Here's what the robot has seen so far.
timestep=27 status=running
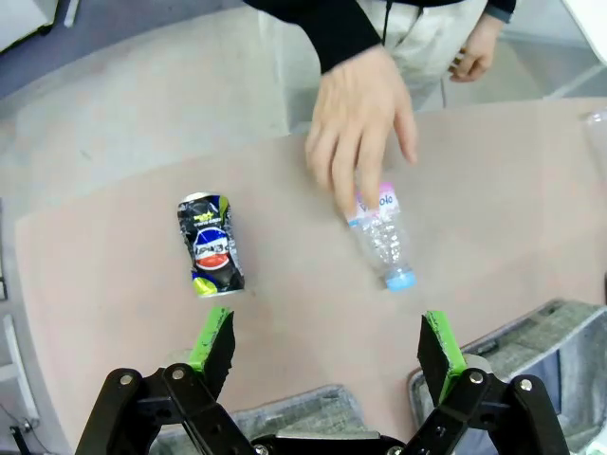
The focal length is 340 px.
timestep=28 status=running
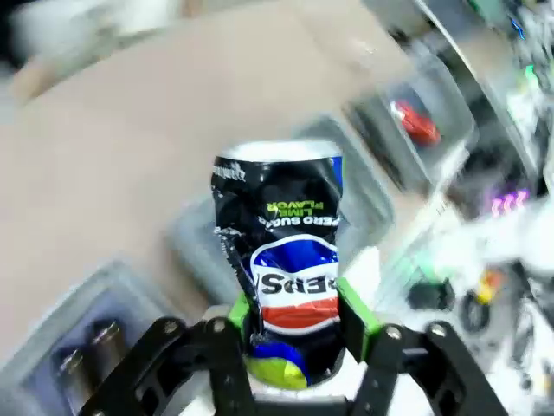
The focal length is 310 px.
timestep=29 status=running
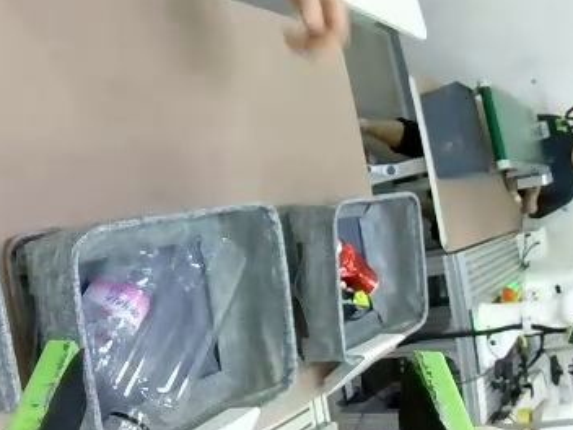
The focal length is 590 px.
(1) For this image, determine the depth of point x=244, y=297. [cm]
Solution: 68.7 cm
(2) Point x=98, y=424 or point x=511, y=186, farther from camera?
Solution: point x=511, y=186
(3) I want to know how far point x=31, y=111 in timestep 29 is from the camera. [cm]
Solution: 53.3 cm
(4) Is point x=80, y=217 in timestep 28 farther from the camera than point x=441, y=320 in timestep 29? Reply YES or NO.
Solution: NO
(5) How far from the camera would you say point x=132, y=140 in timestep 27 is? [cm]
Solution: 129.8 cm
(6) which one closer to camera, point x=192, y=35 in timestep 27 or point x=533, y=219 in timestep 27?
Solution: point x=533, y=219 in timestep 27
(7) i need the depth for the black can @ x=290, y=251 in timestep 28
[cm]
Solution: 12.3 cm
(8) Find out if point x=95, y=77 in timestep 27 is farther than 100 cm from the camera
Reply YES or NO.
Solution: YES
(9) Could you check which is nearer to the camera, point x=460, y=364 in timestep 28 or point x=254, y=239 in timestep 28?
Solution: point x=460, y=364 in timestep 28
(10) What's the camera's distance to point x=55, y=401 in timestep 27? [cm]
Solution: 34.2 cm
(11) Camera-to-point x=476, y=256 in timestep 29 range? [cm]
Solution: 222.7 cm
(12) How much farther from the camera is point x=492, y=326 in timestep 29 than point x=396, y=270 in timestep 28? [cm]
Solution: 148.0 cm
